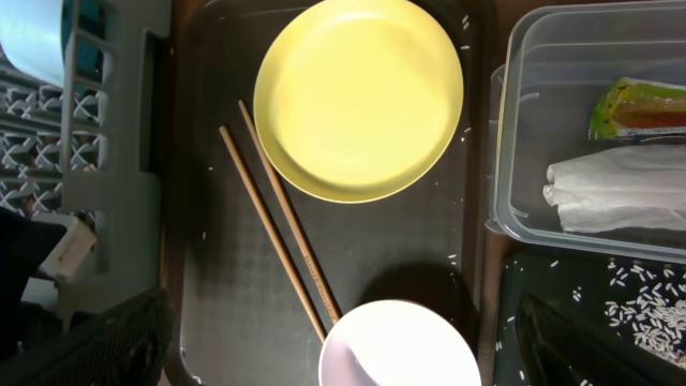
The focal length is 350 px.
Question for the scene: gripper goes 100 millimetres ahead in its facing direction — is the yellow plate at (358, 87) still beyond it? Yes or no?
Yes.
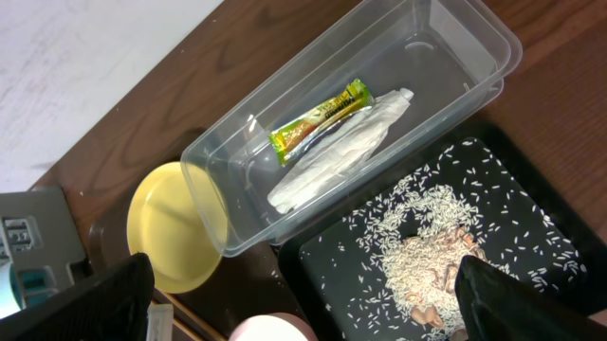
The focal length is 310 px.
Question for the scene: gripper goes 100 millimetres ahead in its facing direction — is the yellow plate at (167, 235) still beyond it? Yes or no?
Yes.
